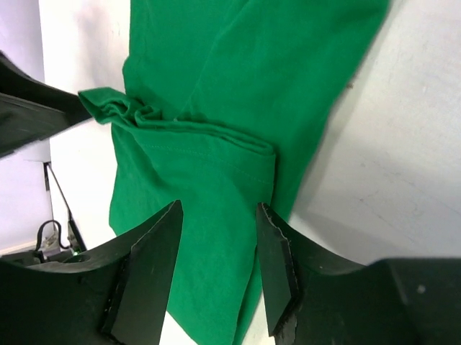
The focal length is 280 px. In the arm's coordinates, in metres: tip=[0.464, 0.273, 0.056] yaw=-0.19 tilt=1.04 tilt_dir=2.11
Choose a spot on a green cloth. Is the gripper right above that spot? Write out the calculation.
Green cloth: pixel (234, 82)
Where the gripper would land: (247, 201)
Error right in the picture: about -0.012 m
Error up in the picture: about 0.067 m
Picture right, in the arm's axes = (cos(yaw), sin(yaw)) = (cos(-0.19), sin(-0.19)) = (0.982, -0.189)
Picture up, in the arm's axes = (-sin(yaw), cos(yaw)) = (0.189, 0.982)
Move = error right * picture right + error up * picture up = -0.012 * (0.982, -0.189) + 0.067 * (0.189, 0.982) = (0.001, 0.068) m
Target = tip + move = (0.464, 0.273) + (0.001, 0.068) = (0.465, 0.341) m
Length of the move = sqrt(0.001^2 + 0.068^2) = 0.068 m
Lined up (within 0.02 m)? 0.068 >= 0.02, so no
